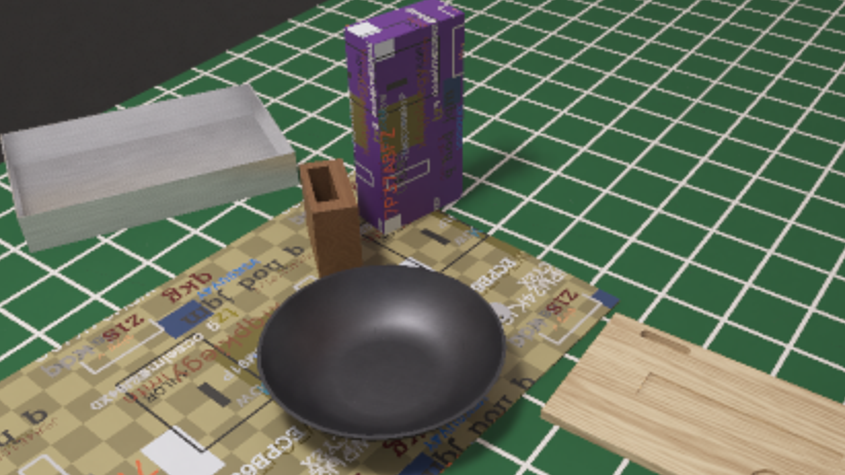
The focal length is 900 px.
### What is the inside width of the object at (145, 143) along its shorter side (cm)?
16

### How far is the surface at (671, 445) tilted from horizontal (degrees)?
0

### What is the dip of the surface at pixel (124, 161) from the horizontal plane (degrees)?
0

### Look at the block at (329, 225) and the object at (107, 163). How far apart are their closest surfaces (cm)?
8

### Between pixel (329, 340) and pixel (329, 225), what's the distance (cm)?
10

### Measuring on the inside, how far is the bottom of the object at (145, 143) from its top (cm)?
4

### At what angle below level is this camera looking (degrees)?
37

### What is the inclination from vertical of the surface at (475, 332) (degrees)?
44

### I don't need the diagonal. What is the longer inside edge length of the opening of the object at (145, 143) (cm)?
26

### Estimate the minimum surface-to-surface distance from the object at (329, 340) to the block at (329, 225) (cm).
4

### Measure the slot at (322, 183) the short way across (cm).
2

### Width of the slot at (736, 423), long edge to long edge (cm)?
3

